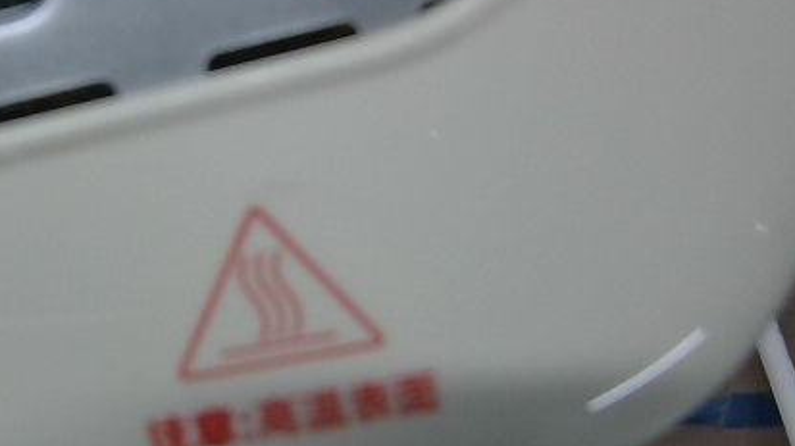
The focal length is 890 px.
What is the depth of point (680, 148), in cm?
7.8
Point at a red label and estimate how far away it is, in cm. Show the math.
Pixel: (274, 308)
Endpoints: (254, 208), (283, 365)
Size in pixels = √((283 − 254)² + (365 − 208)²) = 160 px
Physical size ≈ 1.4 cm
Distance = focal length × physical size ÷ size in pixels = 890 × 1.4 ÷ 160 = 7.8 cm
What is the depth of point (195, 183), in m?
0.077
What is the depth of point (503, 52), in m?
0.076
